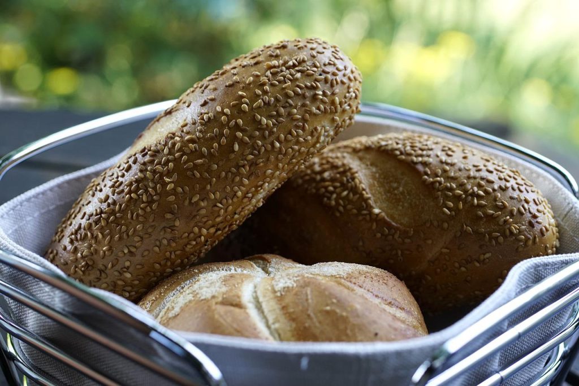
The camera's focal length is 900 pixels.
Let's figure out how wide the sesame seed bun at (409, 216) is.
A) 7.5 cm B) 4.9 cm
A)

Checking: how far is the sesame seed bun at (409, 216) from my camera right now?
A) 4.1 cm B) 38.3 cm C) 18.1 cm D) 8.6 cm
B)

